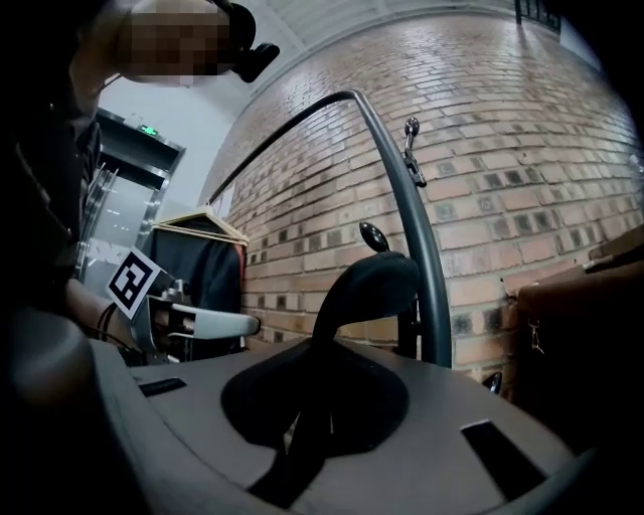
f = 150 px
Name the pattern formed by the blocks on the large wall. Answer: Brick
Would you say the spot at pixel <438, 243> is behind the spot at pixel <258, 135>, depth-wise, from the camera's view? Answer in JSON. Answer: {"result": false}
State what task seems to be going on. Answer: Handling clothes on a rack
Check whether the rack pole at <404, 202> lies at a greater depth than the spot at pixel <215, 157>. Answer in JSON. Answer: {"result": false}
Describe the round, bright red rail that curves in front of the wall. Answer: The curved rail in front of the wall is dark grey or black, not bright red.
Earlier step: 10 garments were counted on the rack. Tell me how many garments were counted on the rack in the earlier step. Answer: 10 garments were counted on the rack.
